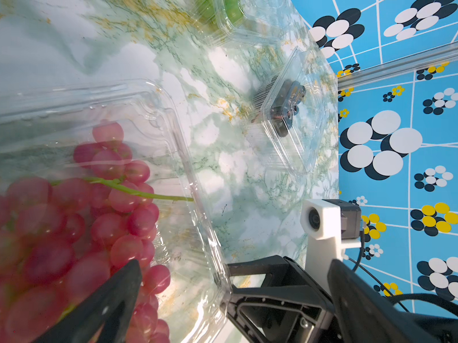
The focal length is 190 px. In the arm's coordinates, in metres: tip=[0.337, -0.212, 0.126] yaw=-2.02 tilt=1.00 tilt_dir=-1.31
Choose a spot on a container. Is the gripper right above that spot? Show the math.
Container: at (14, 136)
Going straight down, the gripper lands at: (154, 241)
Error right in the image ≈ -0.075 m
Error up in the image ≈ 0.068 m
Image right, in the arm's axes = (cos(yaw), sin(yaw)) = (cos(-2.02), sin(-2.02)) = (-0.434, -0.901)
Image up, in the arm's axes = (-sin(yaw), cos(yaw)) = (0.901, -0.434)
Move = error right × image right + error up × image up = -0.075 × (-0.434, -0.901) + 0.068 × (0.901, -0.434) = (0.094, 0.038) m
New position = tip + move = (0.337, -0.212) + (0.094, 0.038) = (0.431, -0.174) m
Length of the move = √(0.094² + 0.038²) = 0.101 m
Lined up (within 0.02 m)? 0.101 ≥ 0.02, so no
